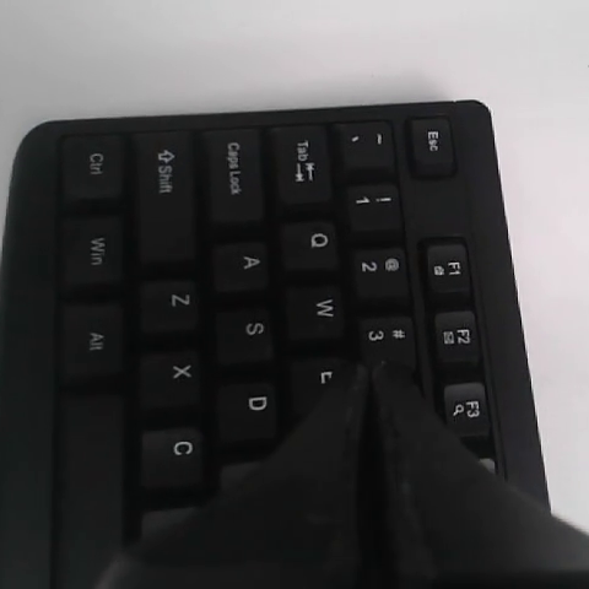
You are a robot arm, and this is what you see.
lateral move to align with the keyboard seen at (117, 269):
left 6.6 cm
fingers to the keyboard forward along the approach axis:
5.1 cm
